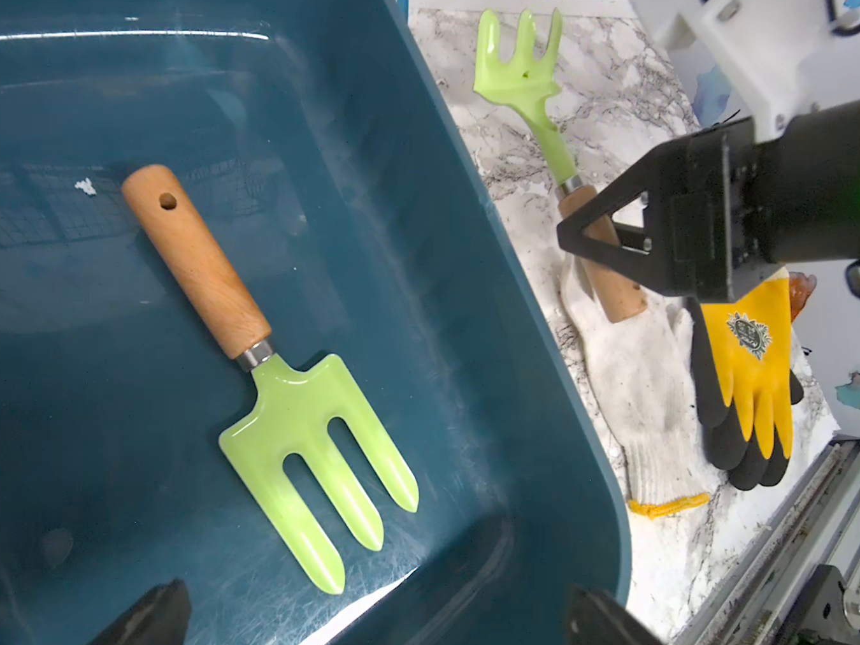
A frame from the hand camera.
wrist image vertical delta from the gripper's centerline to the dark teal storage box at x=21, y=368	Up 0.9 cm
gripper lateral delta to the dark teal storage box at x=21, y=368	Left 14.0 cm
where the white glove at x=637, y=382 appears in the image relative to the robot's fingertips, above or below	Above
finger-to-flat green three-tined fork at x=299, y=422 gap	12.0 cm
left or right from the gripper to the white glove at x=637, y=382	Right
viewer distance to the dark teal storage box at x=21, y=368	16.9 cm
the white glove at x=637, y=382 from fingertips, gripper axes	Right 20.3 cm, down 7.5 cm and forward 22.6 cm
